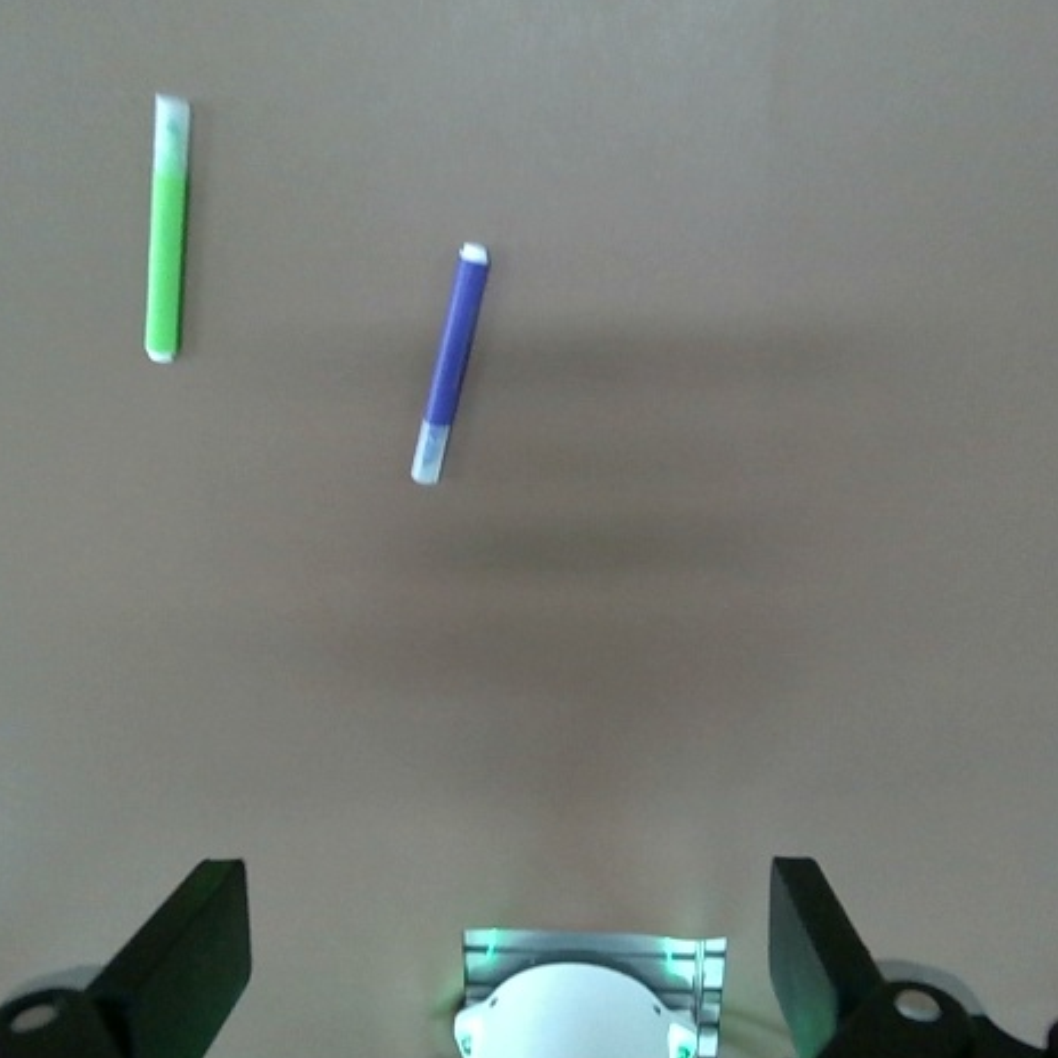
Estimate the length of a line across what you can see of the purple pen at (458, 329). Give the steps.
True size ~ 13.6 cm
Edges: (423, 485), (478, 244)
Size in the image = sqrt((478 - 423)**2 + (485 - 244)**2) = 247 px
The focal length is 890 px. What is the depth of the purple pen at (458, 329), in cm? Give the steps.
Distance = focal length * true size / size in the image = 890 * 13.6 / 247 = 49.0 cm
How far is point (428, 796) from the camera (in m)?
0.598
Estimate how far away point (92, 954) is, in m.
0.676
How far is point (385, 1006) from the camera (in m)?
0.682
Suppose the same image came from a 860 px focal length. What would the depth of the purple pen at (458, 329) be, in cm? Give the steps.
Distance = focal length * true size / size in the image = 860 * 13.6 / 247 = 47.4 cm
